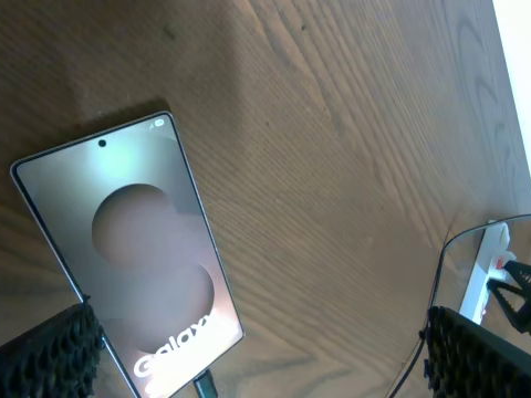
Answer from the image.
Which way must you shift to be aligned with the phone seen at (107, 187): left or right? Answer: left
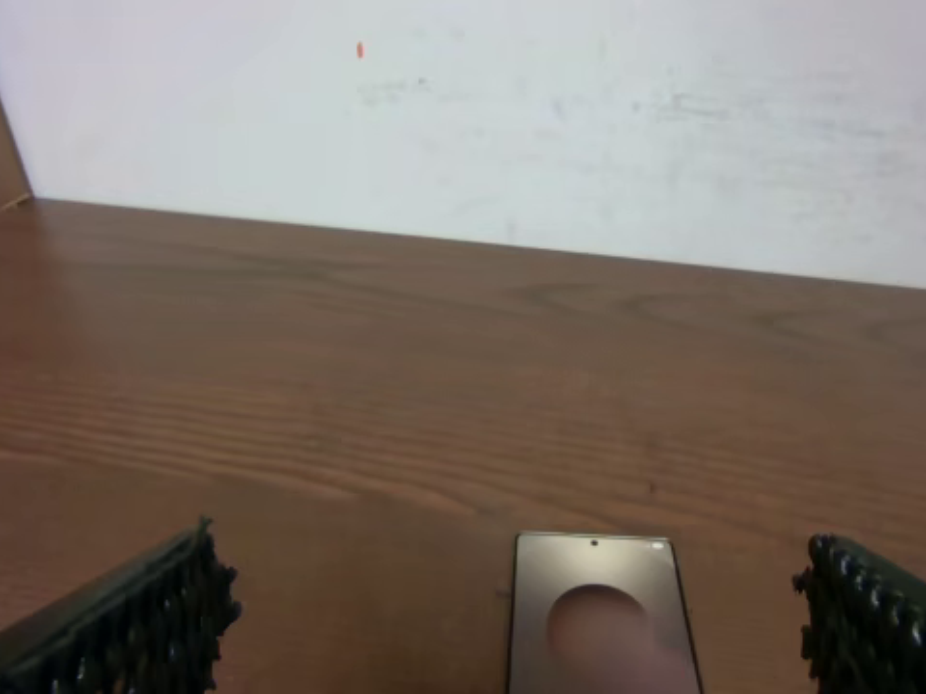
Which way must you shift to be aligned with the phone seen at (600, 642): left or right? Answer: right
